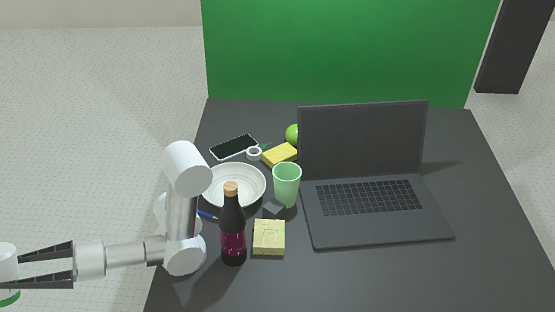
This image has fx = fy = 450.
With the cup near 286,187 as zero, what's the depth of the phone near 233,147?
(A) 1.06 m (B) 0.24 m (C) 2.22 m (D) 0.50 m
-> (B)
Could you estimate how far the block near 274,210 is from the camera?
(A) 0.54 m (B) 0.26 m (C) 1.13 m
-> (C)
Estimate depth: pixel 396,134.
(A) 2.17 m (B) 1.24 m
-> (B)
Distance between pixel 415,199 and the phone near 233,147 please
(A) 0.55 m (B) 0.26 m
-> (A)
I'd like the distance from the camera to pixel 144,202.
(A) 6.30 m (B) 2.96 m (C) 2.03 m (D) 4.31 m
-> (C)
how far away is pixel 312,246 from the camera in this shot
(A) 1.10 m (B) 1.96 m
-> (A)
If I'm looking through this camera, how far away is the sponge near 279,155?
(A) 1.31 m (B) 0.76 m
-> (A)
